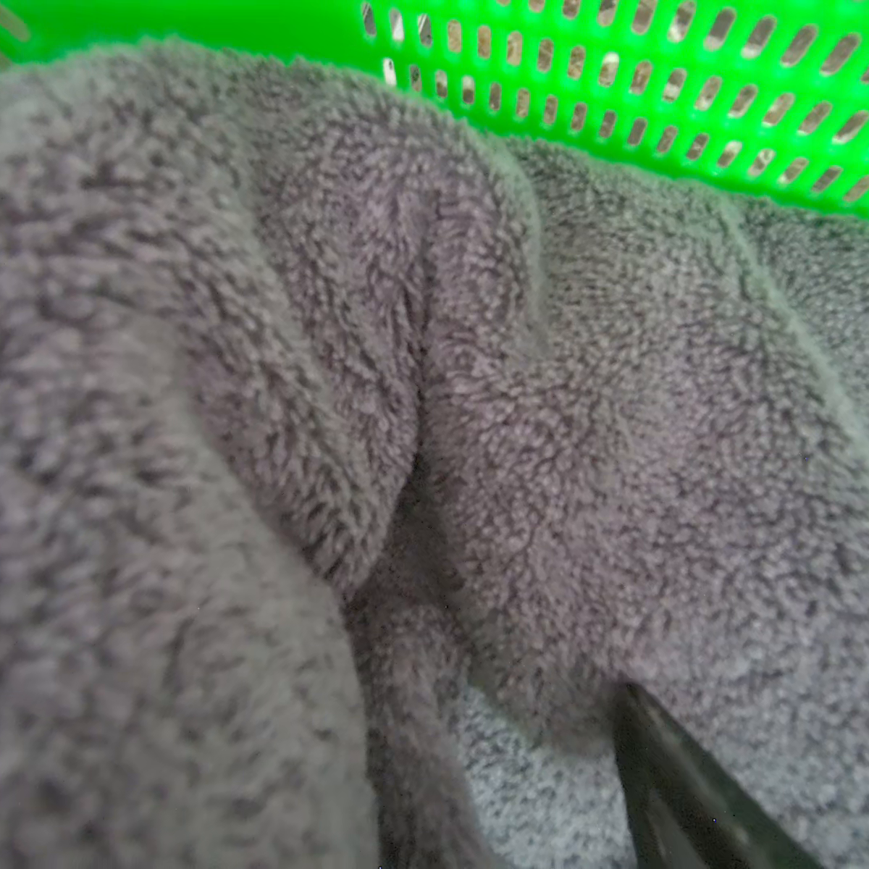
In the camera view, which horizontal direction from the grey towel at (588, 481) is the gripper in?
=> left
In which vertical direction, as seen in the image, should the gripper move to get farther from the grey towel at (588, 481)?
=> down
